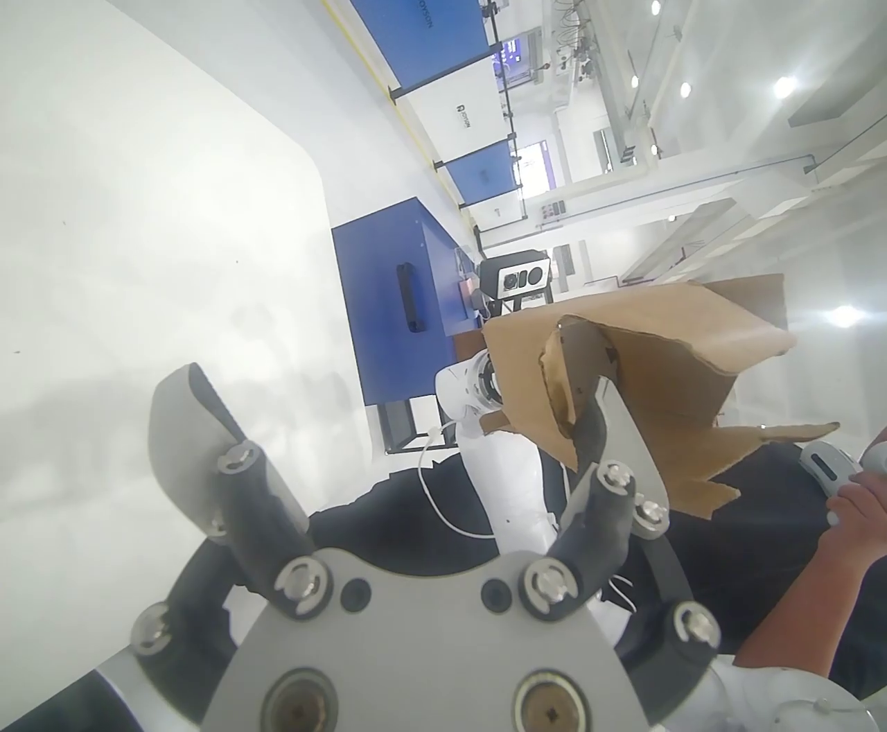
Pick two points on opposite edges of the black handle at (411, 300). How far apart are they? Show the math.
Real span ≈ 14.1 cm
Endpoints: (404, 262), (417, 332)
Span in pixels = √((417 − 404)² + (332 − 262)²) = 71 px
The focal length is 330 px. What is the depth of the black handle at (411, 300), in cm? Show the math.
Distance = focal length × real span / span in pixels = 330 × 14.1 / 71 = 65.5 cm
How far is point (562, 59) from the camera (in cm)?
486.8
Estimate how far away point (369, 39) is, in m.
2.725
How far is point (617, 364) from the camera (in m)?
0.223
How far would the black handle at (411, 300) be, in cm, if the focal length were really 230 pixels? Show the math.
Distance = focal length × real span / span in pixels = 230 × 14.1 / 71 = 45.7 cm
